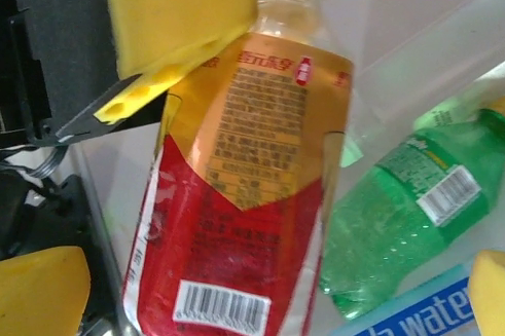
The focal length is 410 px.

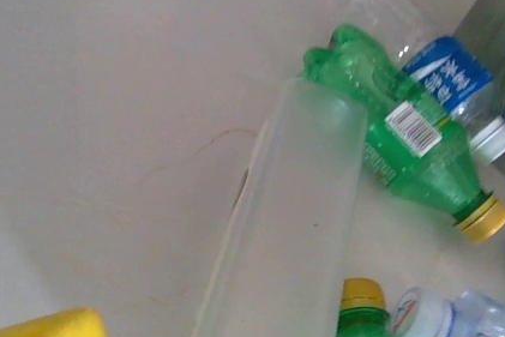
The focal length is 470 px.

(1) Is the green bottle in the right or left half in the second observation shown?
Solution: Right
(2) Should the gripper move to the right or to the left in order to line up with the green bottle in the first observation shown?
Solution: Right
